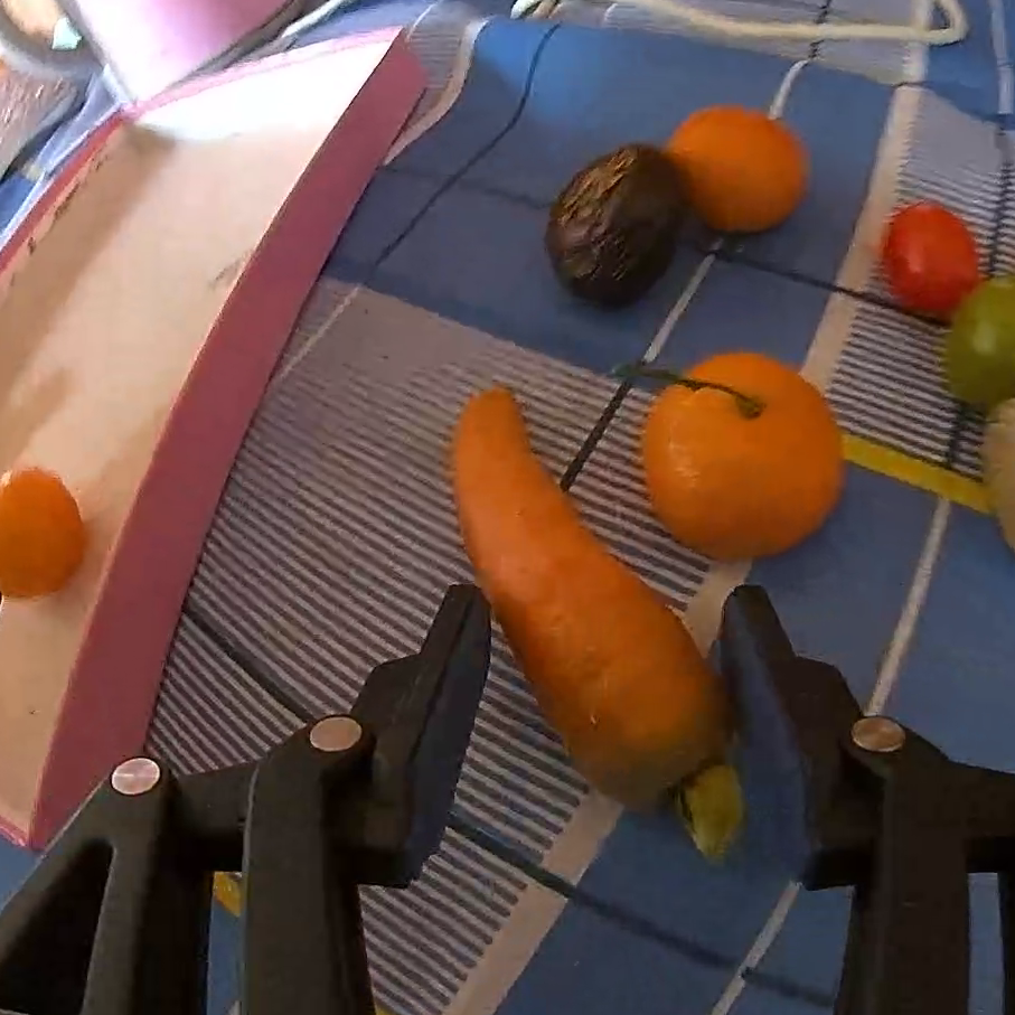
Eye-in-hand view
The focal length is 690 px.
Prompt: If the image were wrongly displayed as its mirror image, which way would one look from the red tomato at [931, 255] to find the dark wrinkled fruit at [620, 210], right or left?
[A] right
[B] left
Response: [A]

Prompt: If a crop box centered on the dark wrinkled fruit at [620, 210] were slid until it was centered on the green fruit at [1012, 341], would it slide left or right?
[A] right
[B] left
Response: [A]

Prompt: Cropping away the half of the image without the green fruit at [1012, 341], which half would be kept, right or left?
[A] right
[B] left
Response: [A]

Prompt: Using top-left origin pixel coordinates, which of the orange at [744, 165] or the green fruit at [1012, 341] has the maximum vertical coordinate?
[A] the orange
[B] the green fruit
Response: [B]

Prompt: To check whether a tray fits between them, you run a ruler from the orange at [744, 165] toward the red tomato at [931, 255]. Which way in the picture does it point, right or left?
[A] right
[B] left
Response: [A]

